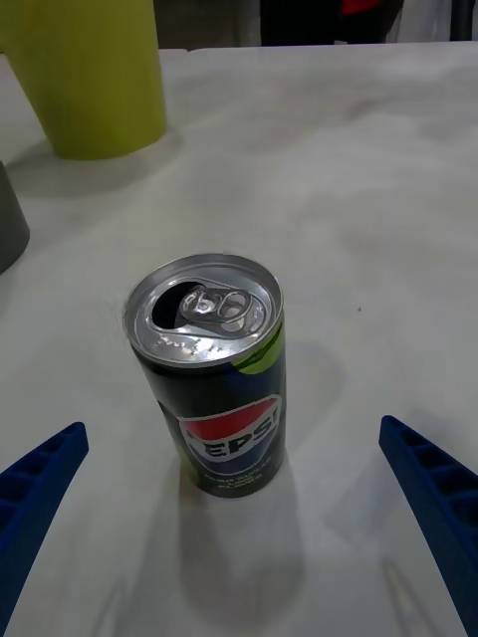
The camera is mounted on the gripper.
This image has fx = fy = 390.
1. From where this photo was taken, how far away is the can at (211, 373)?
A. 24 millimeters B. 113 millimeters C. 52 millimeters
B. 113 millimeters
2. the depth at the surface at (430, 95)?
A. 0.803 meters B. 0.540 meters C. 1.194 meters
B. 0.540 meters
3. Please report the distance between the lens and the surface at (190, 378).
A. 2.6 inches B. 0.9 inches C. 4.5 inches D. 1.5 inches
C. 4.5 inches
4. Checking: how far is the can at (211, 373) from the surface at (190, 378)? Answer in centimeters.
0.7 centimeters
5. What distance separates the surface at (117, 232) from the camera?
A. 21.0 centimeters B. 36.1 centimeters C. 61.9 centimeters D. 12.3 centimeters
B. 36.1 centimeters
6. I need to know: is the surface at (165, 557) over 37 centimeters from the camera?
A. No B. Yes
A. No
